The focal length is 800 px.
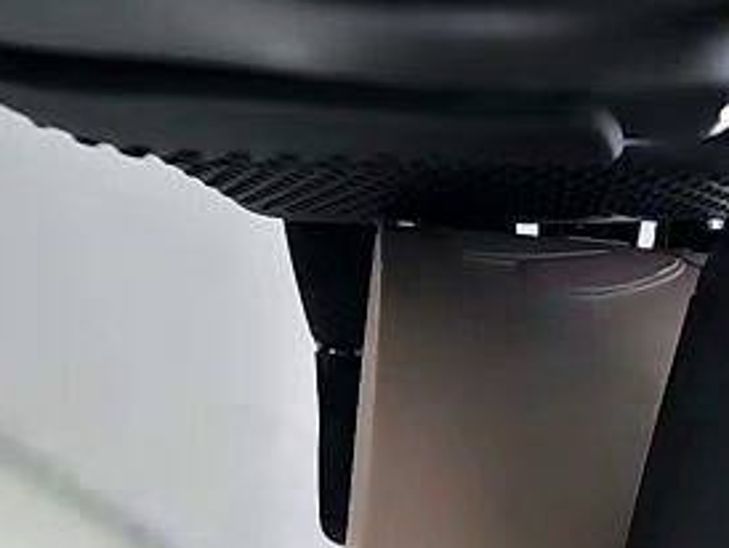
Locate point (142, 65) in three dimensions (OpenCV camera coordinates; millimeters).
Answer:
(-15, -14, 65)

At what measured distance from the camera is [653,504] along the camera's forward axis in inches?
3.16

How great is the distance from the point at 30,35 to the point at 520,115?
0.03m

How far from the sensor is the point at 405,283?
12.3cm

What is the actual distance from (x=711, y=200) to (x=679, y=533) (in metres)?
0.04

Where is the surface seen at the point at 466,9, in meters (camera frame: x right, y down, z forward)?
(0.007, -0.017, 0.054)

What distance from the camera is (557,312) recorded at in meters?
0.12

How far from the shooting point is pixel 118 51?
0.07 meters

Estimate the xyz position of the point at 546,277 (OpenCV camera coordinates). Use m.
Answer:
(0.028, 0.000, 0.124)

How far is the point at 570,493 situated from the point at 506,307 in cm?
3.0

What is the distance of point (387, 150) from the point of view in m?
0.07

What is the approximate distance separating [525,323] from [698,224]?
0.03 meters

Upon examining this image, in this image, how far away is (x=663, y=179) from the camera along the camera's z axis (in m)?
0.08

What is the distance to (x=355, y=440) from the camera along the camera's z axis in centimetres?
11.9

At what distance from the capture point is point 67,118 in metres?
0.07

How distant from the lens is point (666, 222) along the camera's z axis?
0.359 feet

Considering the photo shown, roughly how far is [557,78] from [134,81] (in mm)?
31

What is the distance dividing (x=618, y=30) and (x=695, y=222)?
0.196ft
